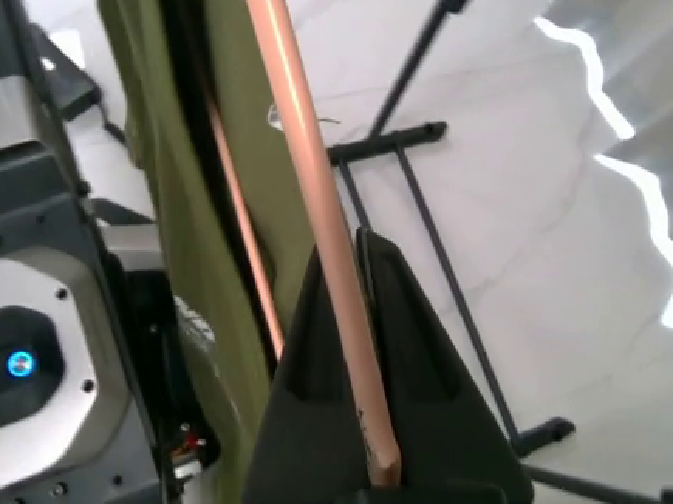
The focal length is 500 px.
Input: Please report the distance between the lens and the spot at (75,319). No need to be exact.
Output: The camera is 30 centimetres from the spot at (75,319).
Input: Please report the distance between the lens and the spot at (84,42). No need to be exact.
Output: The camera is 107 centimetres from the spot at (84,42).
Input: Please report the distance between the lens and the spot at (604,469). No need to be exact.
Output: The camera is 108 centimetres from the spot at (604,469).
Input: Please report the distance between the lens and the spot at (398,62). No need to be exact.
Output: The camera is 124 centimetres from the spot at (398,62).
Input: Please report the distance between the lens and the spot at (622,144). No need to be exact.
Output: The camera is 126 centimetres from the spot at (622,144).
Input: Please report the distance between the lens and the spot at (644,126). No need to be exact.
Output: The camera is 122 centimetres from the spot at (644,126).
